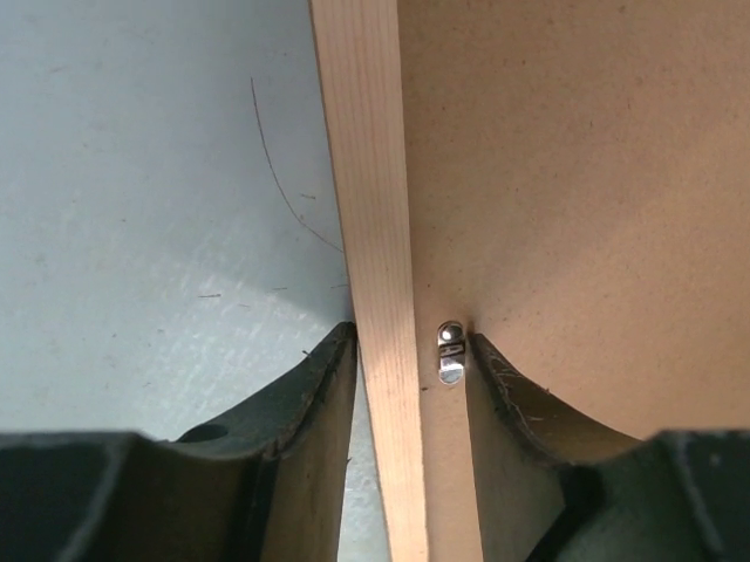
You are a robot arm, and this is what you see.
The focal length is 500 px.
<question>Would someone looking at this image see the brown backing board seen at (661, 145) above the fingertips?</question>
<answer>yes</answer>
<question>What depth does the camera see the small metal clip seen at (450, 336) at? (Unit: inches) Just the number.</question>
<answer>5.8</answer>
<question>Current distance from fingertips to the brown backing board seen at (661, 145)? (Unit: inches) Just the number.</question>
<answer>3.3</answer>
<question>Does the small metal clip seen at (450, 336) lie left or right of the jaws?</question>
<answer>right</answer>
